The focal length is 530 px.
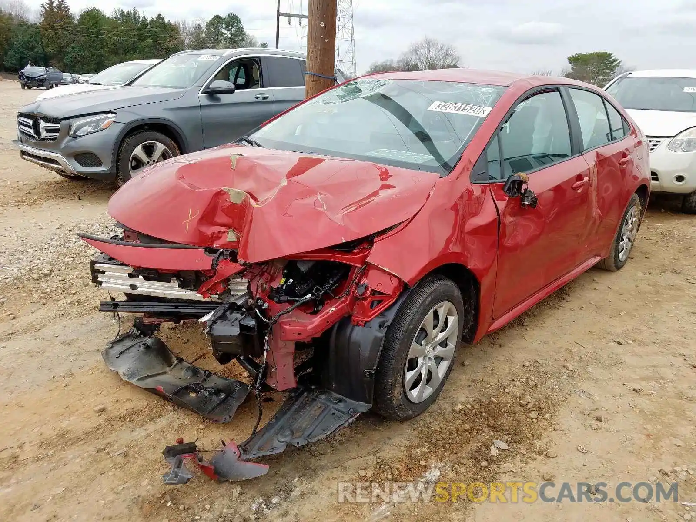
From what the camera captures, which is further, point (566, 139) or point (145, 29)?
point (145, 29)

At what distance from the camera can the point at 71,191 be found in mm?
7168

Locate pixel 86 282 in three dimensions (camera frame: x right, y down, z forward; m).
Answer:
(-2.16, 0.17, 4.37)

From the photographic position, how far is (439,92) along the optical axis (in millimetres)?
3426

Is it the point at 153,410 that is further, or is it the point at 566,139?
the point at 566,139

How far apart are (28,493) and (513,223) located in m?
2.73

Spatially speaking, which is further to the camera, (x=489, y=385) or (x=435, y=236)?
(x=489, y=385)

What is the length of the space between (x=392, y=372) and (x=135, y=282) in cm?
137

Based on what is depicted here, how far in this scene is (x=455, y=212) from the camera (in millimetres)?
2689

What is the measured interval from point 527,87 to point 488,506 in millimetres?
2497

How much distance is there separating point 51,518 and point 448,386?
2095 mm

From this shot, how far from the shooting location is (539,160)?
338cm

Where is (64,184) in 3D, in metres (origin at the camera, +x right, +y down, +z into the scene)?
(-4.03, -1.09, 7.52)

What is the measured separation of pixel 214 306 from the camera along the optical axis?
2.53 metres

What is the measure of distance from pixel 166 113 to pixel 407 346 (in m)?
5.39

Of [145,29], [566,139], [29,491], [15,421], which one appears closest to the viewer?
[29,491]

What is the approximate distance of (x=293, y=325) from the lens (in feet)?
7.64

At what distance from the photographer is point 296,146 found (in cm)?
332

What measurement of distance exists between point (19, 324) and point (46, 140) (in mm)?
3541

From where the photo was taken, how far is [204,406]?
269cm

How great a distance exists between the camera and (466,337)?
3.11m

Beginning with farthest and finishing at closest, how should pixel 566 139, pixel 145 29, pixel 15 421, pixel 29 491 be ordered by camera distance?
pixel 145 29
pixel 566 139
pixel 15 421
pixel 29 491

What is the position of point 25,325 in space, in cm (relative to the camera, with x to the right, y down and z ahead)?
(-226, 45, 371)
